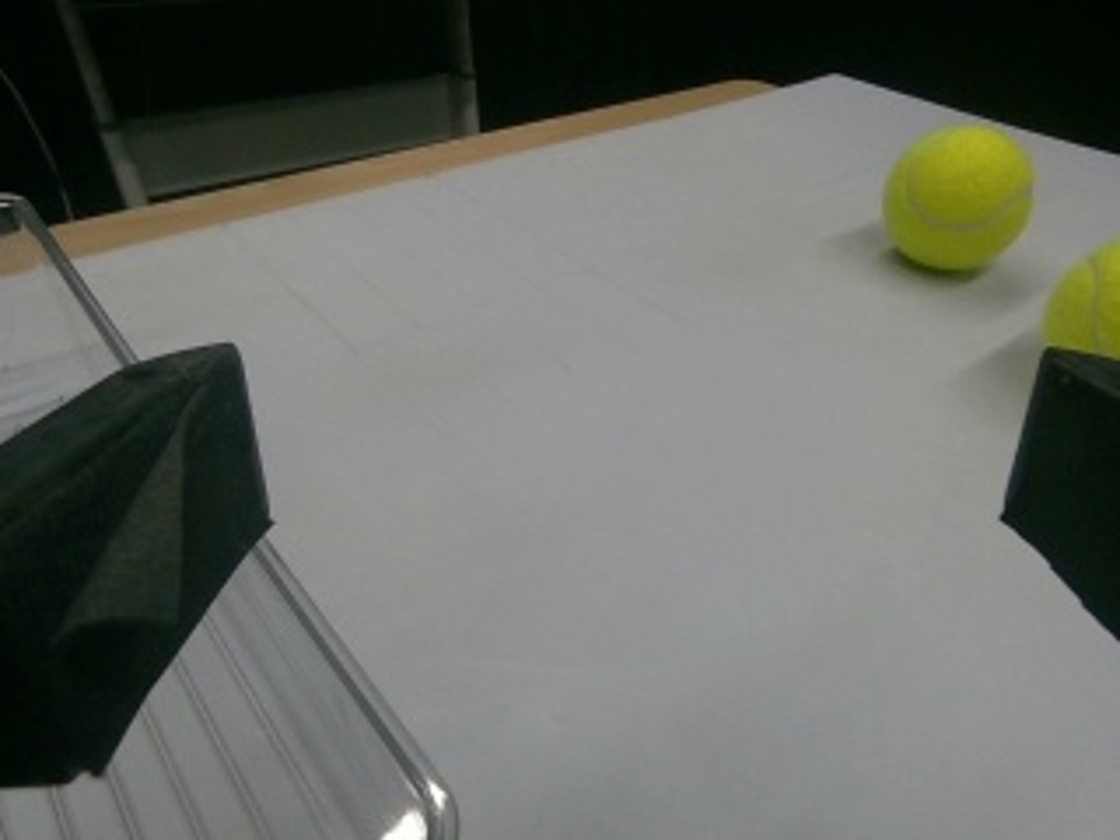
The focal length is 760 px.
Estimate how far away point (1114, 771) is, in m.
0.18
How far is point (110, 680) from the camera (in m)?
0.06
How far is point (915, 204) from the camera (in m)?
0.35
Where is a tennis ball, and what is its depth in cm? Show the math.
Position in the image: (960, 183)
Edges: (909, 147), (1005, 244)
Size in the image = √((1005 - 909)² + (244 - 147)²) = 136 px
Real size ≈ 6.3 cm
Depth = focal length · real size / size in the image = 760 · 6.3 / 136 = 35.2 cm
